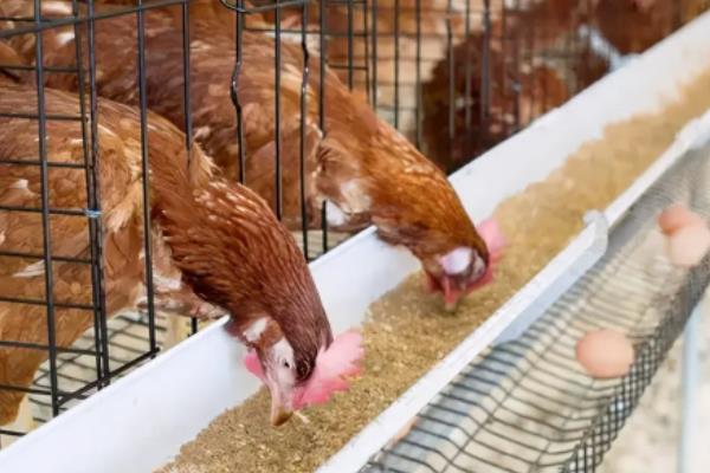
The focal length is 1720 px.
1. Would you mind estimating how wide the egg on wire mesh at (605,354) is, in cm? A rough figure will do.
4
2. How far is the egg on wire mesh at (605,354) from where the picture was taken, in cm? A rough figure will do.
150
